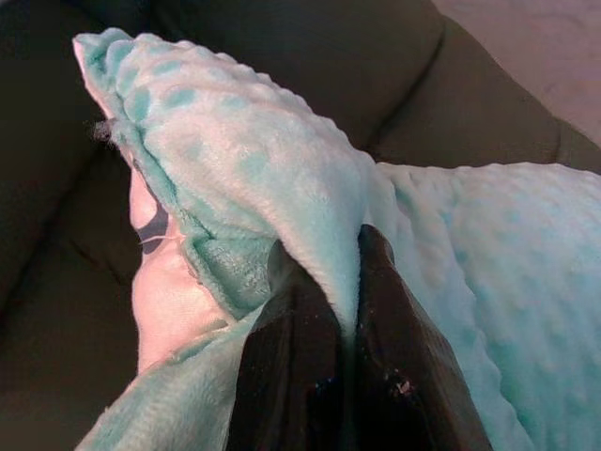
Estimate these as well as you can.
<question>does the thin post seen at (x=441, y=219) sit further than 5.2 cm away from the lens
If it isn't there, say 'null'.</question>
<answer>null</answer>
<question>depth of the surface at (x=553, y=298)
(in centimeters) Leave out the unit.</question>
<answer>14.8</answer>
